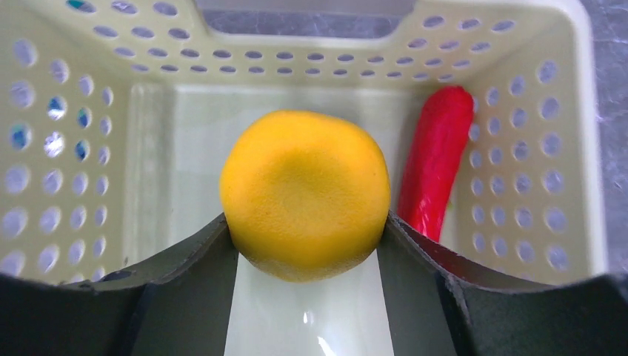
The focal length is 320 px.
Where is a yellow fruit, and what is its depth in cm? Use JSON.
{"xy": [306, 185], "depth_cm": 11.2}
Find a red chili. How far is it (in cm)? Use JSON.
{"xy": [441, 133], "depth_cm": 16.3}
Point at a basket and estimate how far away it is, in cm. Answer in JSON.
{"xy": [138, 89], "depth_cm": 17.5}
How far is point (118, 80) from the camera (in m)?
0.161
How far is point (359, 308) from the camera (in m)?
0.182
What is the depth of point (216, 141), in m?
0.182
